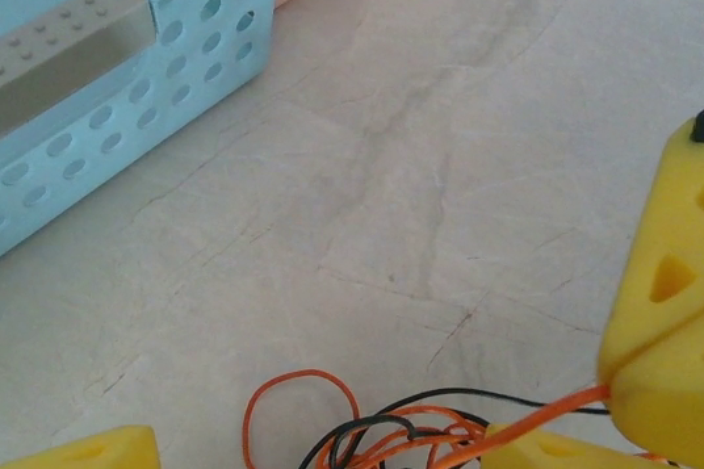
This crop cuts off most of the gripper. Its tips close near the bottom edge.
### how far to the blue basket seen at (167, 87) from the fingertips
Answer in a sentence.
Measured from the fingertips, the blue basket seen at (167, 87) is 12.9 cm away.

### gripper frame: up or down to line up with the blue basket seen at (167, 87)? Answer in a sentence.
For pointing at the blue basket seen at (167, 87), the required vertical shift in the gripper's own frame is up.

